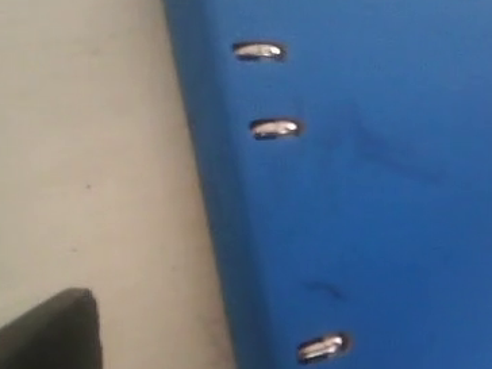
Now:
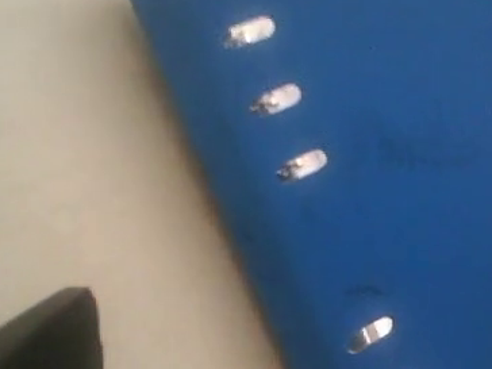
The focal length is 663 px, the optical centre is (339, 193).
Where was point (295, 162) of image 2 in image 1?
moved
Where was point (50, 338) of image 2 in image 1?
on the gripper
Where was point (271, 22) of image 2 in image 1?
moved
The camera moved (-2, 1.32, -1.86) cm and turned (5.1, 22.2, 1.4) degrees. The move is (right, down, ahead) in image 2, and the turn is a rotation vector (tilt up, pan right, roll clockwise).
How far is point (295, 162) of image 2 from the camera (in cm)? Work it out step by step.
Match in image 1: it moved, so can't triangulate
Depth ≈ 15.0 cm
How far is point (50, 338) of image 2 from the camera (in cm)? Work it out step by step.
Match in image 1: it moves with the camera, so can't triangulate
Depth ≈ 9.8 cm
